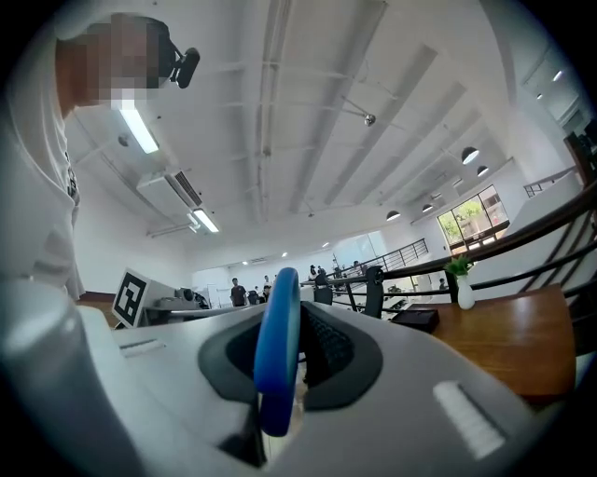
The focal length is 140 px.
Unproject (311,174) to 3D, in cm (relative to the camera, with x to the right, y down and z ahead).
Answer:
(42.5, -162.7, 360.9)

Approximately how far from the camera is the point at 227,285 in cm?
574.2

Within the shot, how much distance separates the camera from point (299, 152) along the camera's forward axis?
2.96m

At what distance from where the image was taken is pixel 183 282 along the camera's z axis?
4125 mm

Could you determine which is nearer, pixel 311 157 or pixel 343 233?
pixel 311 157

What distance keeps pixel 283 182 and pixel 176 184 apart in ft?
8.68

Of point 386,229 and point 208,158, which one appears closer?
point 208,158

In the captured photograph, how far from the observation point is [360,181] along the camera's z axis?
15.520 feet

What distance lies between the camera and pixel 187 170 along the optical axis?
2263 millimetres

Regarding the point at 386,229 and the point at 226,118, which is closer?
the point at 226,118

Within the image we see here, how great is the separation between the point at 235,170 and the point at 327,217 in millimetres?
4011

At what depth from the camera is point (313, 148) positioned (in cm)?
289.4

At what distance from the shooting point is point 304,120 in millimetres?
2220

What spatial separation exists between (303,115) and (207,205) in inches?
124.95

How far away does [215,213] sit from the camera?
3.95 meters

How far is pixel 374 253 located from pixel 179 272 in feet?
26.83

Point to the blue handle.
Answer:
(278,350)

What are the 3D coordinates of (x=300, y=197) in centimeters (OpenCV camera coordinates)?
(18.8, -125.9, 467.2)
